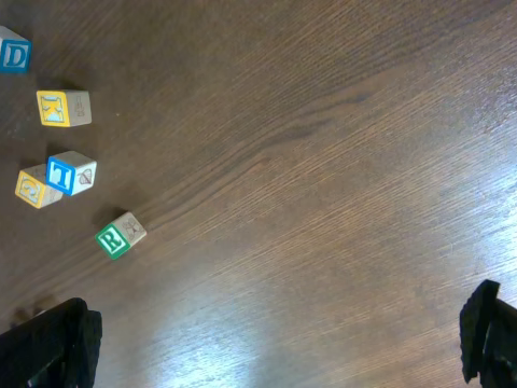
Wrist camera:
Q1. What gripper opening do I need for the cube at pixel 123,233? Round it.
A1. Around 3 centimetres, I'd say.

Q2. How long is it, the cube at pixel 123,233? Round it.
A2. I make the cube at pixel 123,233 about 4 centimetres.

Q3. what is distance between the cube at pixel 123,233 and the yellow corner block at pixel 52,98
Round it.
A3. 14 centimetres or so.

